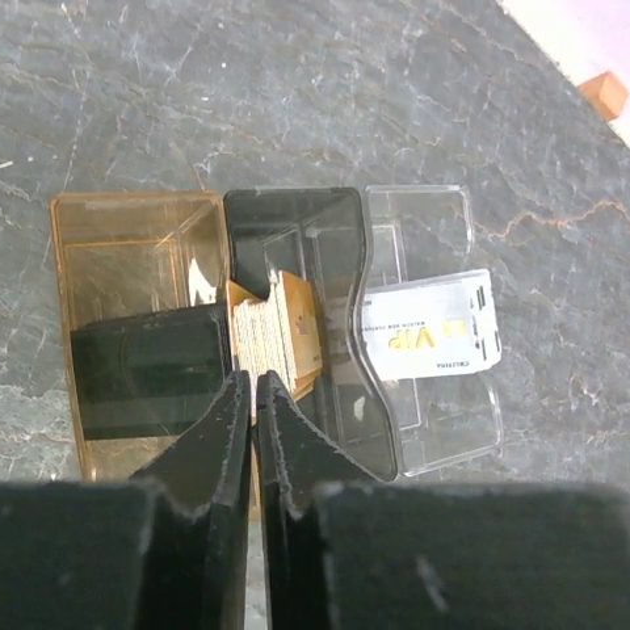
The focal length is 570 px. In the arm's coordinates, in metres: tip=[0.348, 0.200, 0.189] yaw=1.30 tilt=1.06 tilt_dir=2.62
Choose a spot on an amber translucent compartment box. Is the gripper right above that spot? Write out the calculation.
Amber translucent compartment box: at (141, 242)
Going straight down, the gripper lands at: (138, 382)
Error right in the image ≈ 0.007 m
Error up in the image ≈ 0.081 m
Image right, in the arm's axes = (cos(yaw), sin(yaw)) = (cos(1.30), sin(1.30)) = (0.267, 0.964)
Image up, in the arm's axes = (-sin(yaw), cos(yaw)) = (-0.964, 0.267)
Move = error right · image right + error up · image up = 0.007 · (0.267, 0.964) + 0.081 · (-0.964, 0.267) = (-0.076, 0.028) m
Target = tip + move = (0.348, 0.200) + (-0.076, 0.028) = (0.272, 0.228) m
Length of the move = √((-0.076)² + 0.028²) = 0.081 m
Lined up (within 0.02 m)? 0.081 ≥ 0.02, so no
